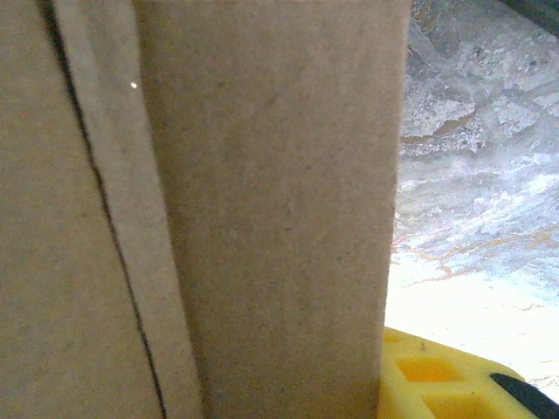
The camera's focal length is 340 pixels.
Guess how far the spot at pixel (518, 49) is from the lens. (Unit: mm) 143
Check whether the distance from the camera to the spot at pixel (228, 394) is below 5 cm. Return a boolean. False
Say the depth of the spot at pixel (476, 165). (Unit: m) 0.170
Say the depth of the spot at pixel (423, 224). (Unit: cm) 19.3
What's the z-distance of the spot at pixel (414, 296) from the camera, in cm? 21.9
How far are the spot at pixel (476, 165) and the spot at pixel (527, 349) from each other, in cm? 13.3
